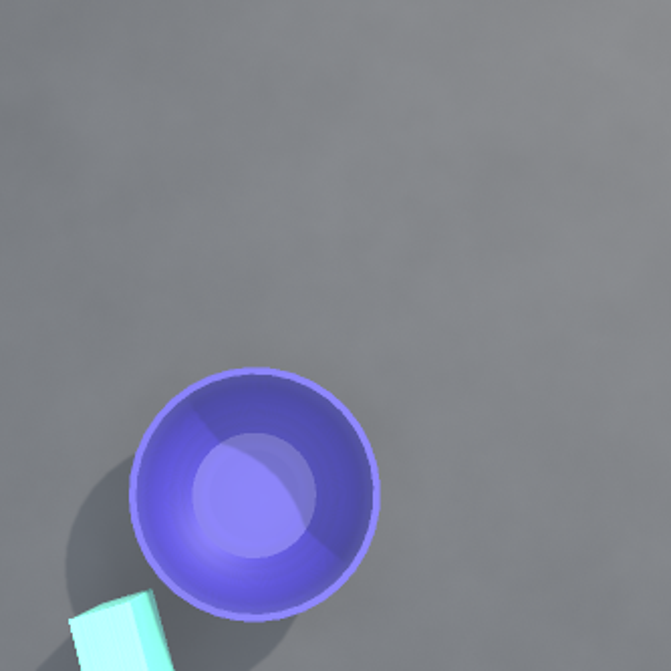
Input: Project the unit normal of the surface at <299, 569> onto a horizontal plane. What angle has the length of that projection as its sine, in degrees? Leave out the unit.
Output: 50
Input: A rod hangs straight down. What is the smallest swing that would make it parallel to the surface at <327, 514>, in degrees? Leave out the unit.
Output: 47
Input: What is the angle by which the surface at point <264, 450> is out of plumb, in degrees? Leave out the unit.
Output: 88
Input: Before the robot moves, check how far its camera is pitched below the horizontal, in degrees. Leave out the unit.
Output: 79
